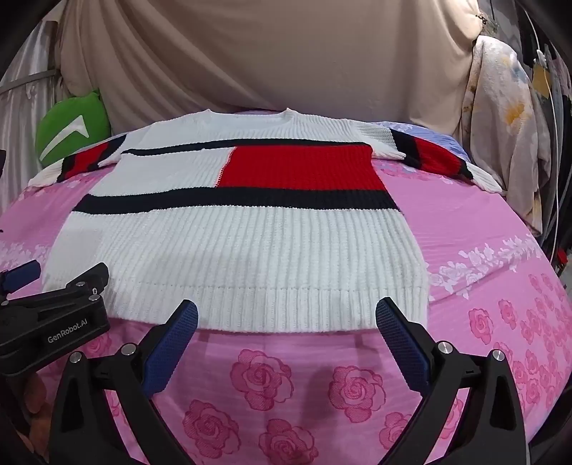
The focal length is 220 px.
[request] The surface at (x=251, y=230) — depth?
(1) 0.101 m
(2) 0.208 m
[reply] 2
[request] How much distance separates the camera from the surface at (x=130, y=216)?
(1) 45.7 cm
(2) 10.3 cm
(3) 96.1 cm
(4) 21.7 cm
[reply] 4
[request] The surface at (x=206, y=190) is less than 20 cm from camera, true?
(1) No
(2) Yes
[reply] 1
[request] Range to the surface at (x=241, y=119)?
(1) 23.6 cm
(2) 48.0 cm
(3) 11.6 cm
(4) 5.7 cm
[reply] 2
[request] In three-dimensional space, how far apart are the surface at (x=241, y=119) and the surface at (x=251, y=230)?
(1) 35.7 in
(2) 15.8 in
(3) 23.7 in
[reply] 2
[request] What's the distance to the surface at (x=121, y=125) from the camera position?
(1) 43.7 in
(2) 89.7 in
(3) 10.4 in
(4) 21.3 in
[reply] 4
